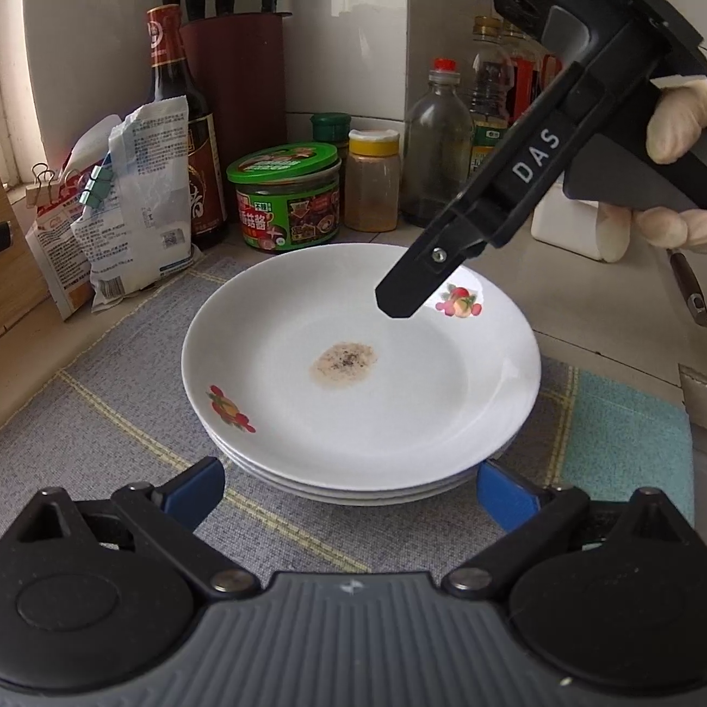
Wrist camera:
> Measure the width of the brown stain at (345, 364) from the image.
Approximately 3.5 cm.
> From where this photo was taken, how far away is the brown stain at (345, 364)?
Somewhere near 23.3 cm.
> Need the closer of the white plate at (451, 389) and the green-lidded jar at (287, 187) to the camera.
Closer: the white plate
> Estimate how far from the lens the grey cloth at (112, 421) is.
Around 21.3 cm.
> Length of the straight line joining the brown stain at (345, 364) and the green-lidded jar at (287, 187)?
The distance is about 16.9 cm.
